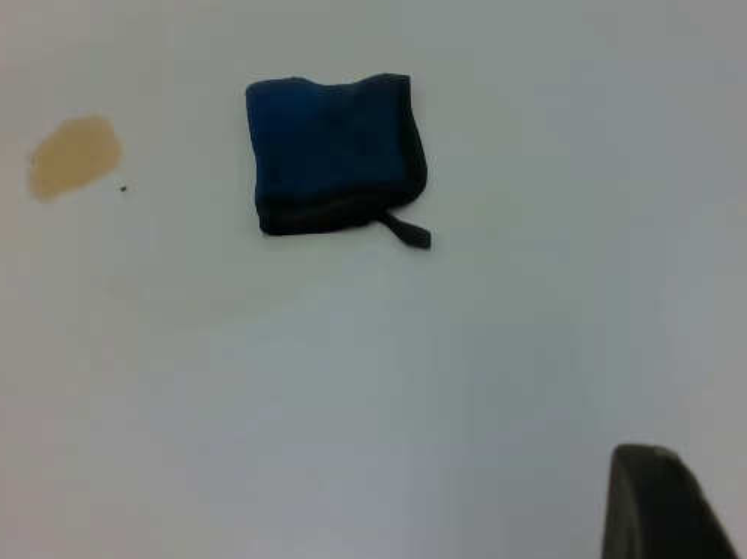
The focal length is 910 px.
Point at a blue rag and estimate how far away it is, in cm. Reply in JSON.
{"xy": [335, 156], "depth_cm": 57.3}
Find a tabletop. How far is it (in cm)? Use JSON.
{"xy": [528, 372], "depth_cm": 49.8}
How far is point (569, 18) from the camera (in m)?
0.65
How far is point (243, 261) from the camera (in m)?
0.55
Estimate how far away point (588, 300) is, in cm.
52.1
